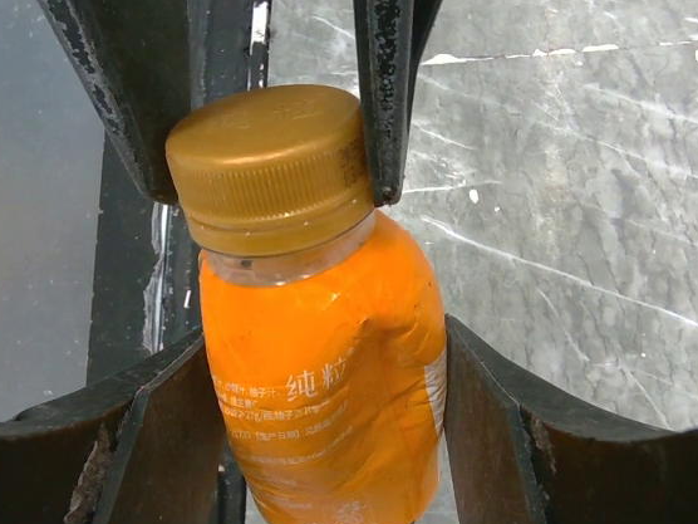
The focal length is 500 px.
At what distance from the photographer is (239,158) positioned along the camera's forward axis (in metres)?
0.081

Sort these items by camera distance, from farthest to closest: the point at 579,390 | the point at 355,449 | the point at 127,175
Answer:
1. the point at 127,175
2. the point at 579,390
3. the point at 355,449

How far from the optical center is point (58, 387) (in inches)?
13.09

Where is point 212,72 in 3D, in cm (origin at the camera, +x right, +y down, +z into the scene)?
(-9.3, -12.9, 33.6)

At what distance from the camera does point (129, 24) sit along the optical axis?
0.087 meters

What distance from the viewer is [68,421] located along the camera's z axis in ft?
0.239

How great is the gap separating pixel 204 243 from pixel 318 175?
1.03 inches

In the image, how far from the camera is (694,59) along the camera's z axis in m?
0.267

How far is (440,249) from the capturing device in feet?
0.942

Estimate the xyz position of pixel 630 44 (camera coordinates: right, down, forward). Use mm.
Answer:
(159, -123, 276)

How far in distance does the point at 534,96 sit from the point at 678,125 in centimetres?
7.8

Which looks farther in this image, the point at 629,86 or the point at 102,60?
the point at 629,86

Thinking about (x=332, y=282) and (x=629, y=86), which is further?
(x=629, y=86)

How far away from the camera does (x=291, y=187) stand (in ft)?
0.273

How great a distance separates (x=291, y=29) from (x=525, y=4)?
14.8 cm

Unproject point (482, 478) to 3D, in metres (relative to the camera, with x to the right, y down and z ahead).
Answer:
(0.025, 0.041, 0.092)

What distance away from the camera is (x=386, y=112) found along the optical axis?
81 millimetres

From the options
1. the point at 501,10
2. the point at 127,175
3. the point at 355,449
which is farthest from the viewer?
the point at 127,175

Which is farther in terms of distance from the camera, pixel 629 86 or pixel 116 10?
pixel 629 86

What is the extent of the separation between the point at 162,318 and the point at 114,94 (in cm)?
25.8

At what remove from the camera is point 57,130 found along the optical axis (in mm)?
359

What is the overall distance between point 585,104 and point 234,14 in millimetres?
236
